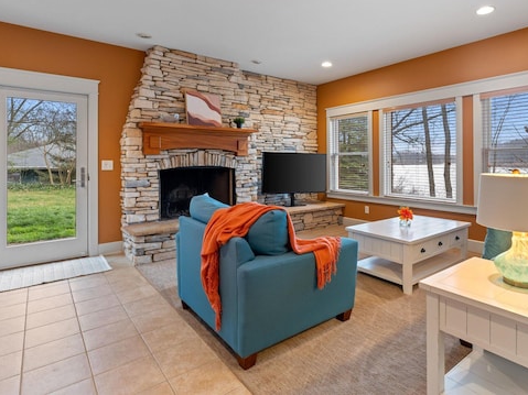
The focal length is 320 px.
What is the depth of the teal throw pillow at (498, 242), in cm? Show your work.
Opposite edges: (491, 228), (491, 259)
True size ≈ 22.4 cm
Size in the image = 259 - 228 = 31 px
Distance from the camera = focal length × true size / size in the image = 320 × 22.4 / 31 = 231.2 cm
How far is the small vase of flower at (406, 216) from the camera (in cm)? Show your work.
Opposite edges: (405, 206), (405, 227)
True size ≈ 22.4 cm
Size in the image = 227 - 206 = 21 px
Distance from the camera = focal length × true size / size in the image = 320 × 22.4 / 21 = 341.3 cm
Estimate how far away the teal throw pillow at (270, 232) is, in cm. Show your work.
Opposite edges: (270, 210), (270, 255)
True size ≈ 28.2 cm
Size in the image = 255 - 210 = 45 px
Distance from the camera = focal length × true size / size in the image = 320 × 28.2 / 45 = 200.5 cm
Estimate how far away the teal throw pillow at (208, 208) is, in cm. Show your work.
Opposite edges: (188, 210), (229, 206)
True size ≈ 31.1 cm
Size in the image = √((229 - 188)² + (210 - 206)²) = 41 px
Distance from the camera = focal length × true size / size in the image = 320 × 31.1 / 41 = 242.7 cm
